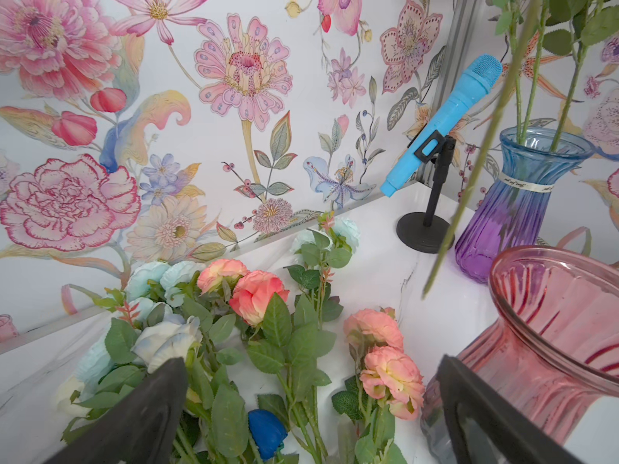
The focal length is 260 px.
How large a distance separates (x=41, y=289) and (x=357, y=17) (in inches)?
25.51

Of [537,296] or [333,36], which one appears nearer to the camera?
[537,296]

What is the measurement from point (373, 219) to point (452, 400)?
508 millimetres

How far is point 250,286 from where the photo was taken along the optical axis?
34.1 centimetres

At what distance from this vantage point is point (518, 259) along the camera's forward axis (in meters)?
0.18

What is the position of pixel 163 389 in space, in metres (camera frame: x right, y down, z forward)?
(-0.046, 0.047, 0.084)

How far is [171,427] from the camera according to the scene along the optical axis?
0.291 feet

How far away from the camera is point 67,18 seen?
0.28 m

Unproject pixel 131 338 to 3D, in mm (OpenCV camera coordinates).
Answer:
(-190, 106, 283)

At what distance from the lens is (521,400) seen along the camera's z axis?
175 mm

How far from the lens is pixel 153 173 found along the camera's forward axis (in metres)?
0.39

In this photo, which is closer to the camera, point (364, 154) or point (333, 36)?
point (333, 36)

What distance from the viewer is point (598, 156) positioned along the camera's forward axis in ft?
1.47

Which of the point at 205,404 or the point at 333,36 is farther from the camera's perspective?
the point at 333,36

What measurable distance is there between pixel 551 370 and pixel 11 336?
640mm

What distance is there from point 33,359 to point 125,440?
1.526ft

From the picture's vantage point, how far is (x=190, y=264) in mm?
400
